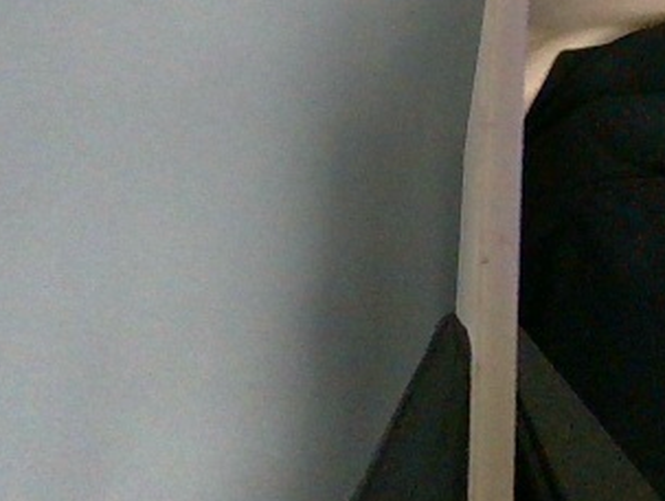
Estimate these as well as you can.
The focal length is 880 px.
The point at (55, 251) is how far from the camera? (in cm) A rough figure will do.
34
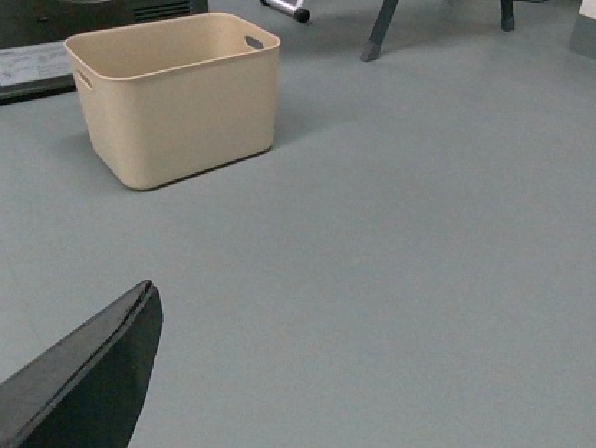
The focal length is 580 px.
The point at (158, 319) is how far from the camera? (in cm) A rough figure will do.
11
